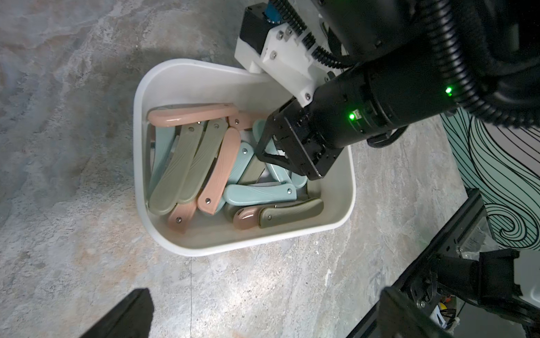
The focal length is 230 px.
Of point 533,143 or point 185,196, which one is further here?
point 533,143

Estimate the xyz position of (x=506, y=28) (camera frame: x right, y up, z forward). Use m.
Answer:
(0.110, 0.061, 0.111)

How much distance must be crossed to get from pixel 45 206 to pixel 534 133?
844 millimetres

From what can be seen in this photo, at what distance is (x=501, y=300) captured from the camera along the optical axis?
360 millimetres

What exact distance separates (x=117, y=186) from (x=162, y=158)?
0.049m

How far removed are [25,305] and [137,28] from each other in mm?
261

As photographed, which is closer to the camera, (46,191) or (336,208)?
(46,191)

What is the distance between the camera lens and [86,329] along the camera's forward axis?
0.628ft

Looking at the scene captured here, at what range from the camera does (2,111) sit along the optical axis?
185 millimetres

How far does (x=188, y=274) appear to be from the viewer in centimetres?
24.0

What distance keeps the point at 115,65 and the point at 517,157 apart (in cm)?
80.6

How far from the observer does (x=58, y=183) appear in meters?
0.196

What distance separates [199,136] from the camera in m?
0.248

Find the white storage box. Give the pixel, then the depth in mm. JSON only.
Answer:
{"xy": [137, 156], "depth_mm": 176}

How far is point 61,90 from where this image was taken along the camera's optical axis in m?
0.208

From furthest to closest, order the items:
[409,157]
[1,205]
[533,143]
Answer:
[533,143], [409,157], [1,205]

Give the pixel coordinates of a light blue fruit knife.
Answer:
(279, 171)

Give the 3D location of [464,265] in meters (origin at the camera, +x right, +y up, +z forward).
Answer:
(0.337, -0.156, 0.412)

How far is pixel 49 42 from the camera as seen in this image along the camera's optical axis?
0.208 m
